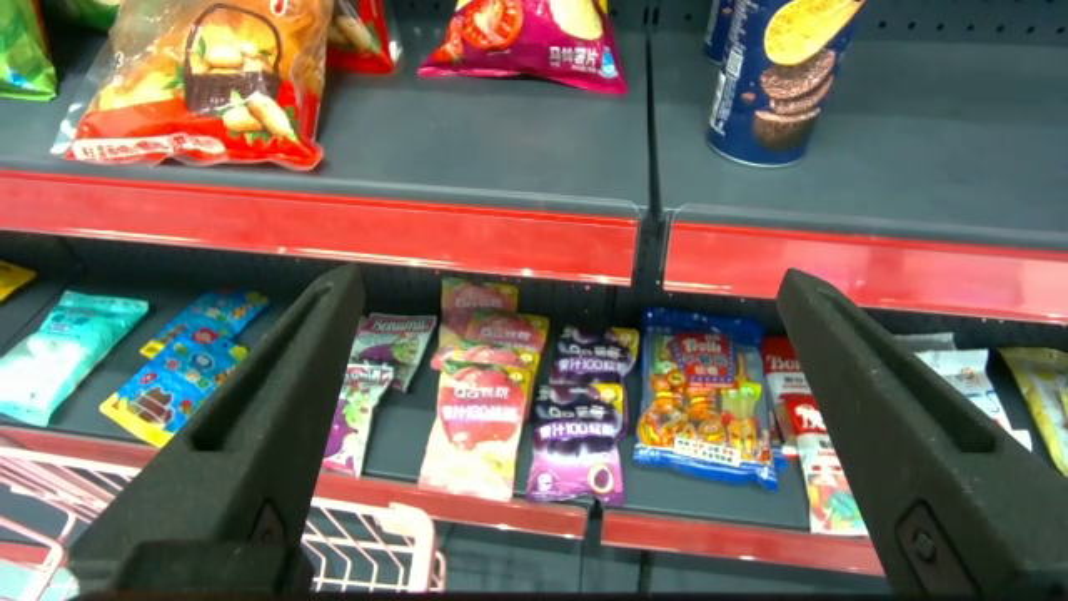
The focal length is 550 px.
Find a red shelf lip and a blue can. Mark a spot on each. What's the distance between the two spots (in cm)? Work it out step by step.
Red shelf lip: pixel (569, 247), depth ≈ 33.3 cm
Blue can: pixel (785, 59), depth ≈ 31.8 cm
Offset in the image plane ≈ 16.5 cm
Depth offset = 33.3 − 31.8 = 1.5 cm
Straight-line distance = √(offset in the image plane² + depth offset²) = √(16.5² + 1.5²) = 16.6 cm
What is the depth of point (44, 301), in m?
0.891
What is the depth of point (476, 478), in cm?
63.9
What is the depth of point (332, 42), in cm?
46.1
